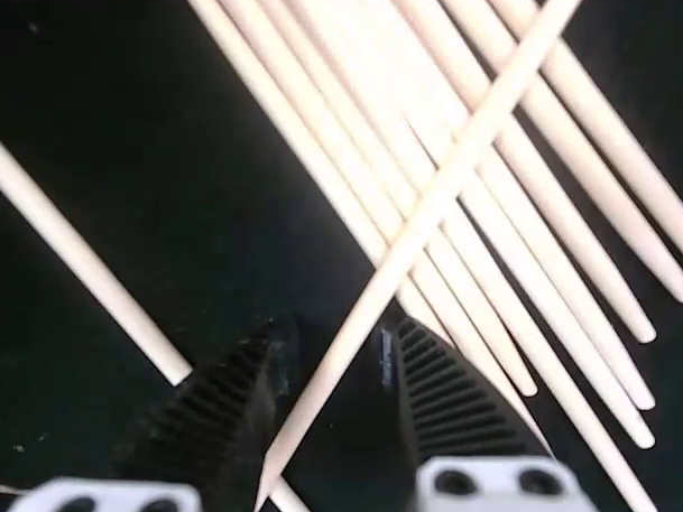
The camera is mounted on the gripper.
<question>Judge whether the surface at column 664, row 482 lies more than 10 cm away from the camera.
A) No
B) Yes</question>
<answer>B)</answer>
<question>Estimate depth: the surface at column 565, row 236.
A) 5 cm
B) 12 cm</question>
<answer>B)</answer>
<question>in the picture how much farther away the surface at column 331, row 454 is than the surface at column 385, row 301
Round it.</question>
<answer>2 cm</answer>
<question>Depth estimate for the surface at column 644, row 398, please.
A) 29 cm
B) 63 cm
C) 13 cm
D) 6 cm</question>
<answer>C)</answer>
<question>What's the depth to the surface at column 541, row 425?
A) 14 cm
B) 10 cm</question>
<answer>A)</answer>
